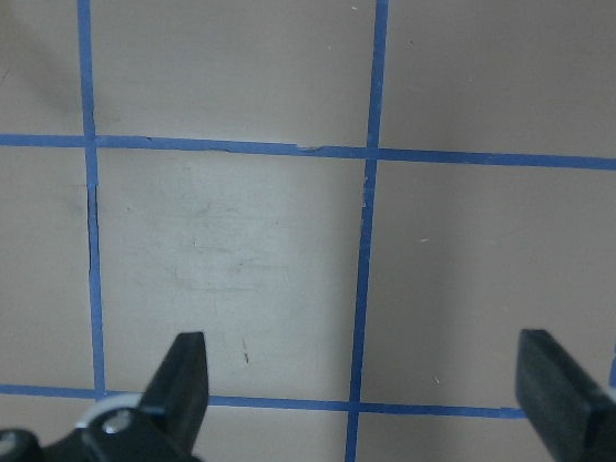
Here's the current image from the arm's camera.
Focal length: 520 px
<question>Quick check: how far is the spot at pixel (410, 391) from the spot at pixel (404, 60) (cm)? Digits only.</question>
<answer>29.6</answer>
<question>Find the distance between the spot at pixel (182, 77) and the spot at pixel (123, 342). Measure in cm. Digits only.</question>
<answer>24.5</answer>
<question>Quick check: how far is the spot at pixel (431, 154) from the spot at pixel (465, 223) (cm)? Digits only.</question>
<answer>6.7</answer>
